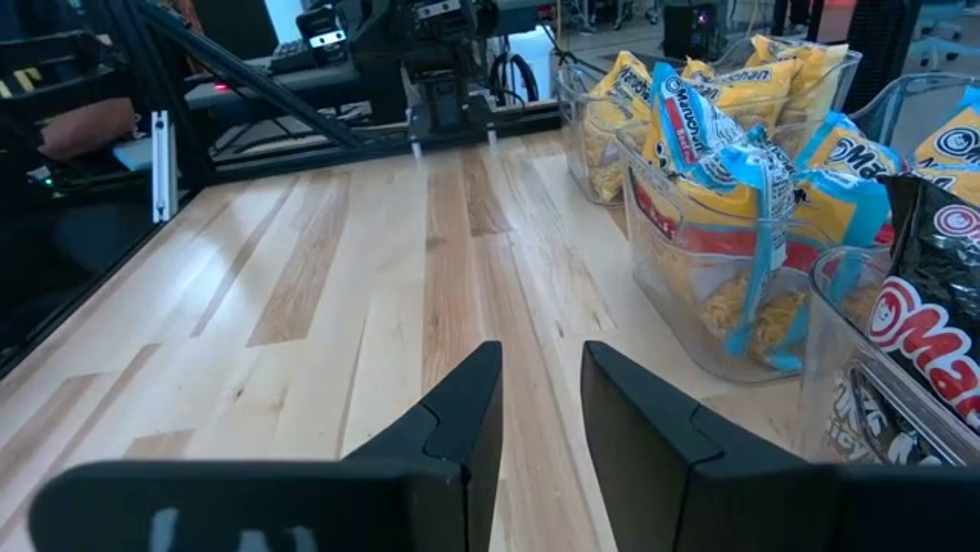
Operator: What's the along-axis gap between the gripper tips and the packet at (924, 324)?
Robot: 0.8 inches.
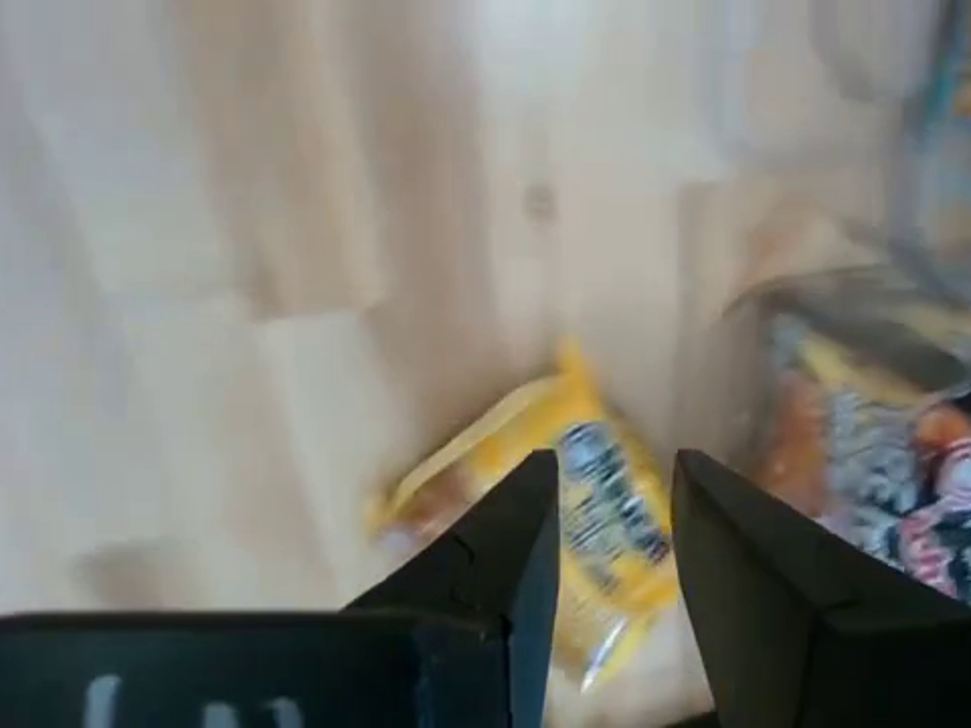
Operator: What's the along-axis gap between the gripper tips and the yellow Maruchan packet at (618, 587)?
Robot: 4.5 inches.
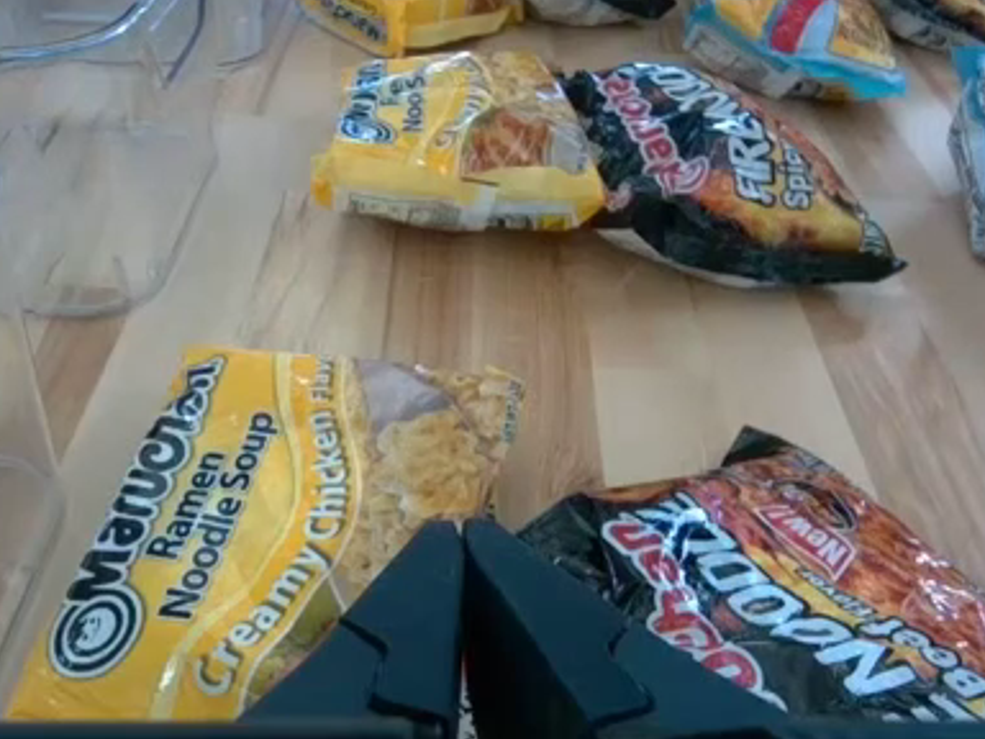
Operator: What's the along-axis gap between the gripper tips and the yellow creamy chicken packet at (311, 452)?
Robot: 4.6 inches.
